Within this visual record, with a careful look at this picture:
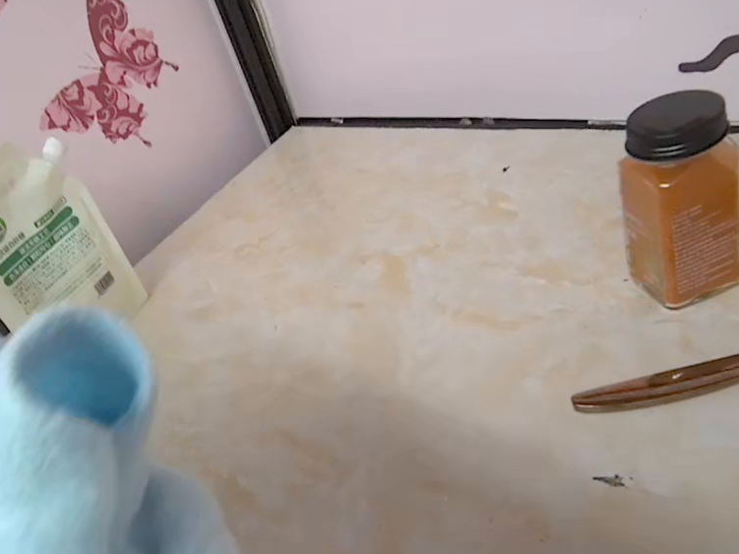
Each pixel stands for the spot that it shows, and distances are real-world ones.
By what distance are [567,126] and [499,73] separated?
0.078 meters

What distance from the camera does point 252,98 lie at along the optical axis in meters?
0.897

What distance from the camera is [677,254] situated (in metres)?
0.434

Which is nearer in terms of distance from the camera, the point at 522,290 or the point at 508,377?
the point at 508,377

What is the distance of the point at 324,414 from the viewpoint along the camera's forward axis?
465 millimetres

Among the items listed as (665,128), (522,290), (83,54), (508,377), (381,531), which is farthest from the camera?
(83,54)

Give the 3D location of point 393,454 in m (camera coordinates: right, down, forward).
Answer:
(0.011, 0.103, 0.424)

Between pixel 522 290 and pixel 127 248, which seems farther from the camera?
pixel 127 248

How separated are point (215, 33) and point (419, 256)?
0.443 m

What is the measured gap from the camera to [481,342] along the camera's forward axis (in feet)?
1.572

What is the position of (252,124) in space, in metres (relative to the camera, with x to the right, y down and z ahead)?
(-0.162, -0.191, 0.902)

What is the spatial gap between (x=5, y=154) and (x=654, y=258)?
0.480 meters

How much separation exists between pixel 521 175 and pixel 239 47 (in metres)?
0.416

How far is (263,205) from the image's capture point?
2.423ft

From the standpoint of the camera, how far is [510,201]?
0.596 meters

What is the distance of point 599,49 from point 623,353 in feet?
0.988

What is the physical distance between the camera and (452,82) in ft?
2.455

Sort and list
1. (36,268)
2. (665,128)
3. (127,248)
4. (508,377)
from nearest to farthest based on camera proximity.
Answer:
1. (665,128)
2. (508,377)
3. (36,268)
4. (127,248)

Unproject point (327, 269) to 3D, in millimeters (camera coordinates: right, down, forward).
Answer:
(-42, -6, 601)

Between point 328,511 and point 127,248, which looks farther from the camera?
point 127,248

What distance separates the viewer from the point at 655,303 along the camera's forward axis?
1.527 feet

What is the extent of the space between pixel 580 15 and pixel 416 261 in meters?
0.235

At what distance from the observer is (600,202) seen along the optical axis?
1.840 feet
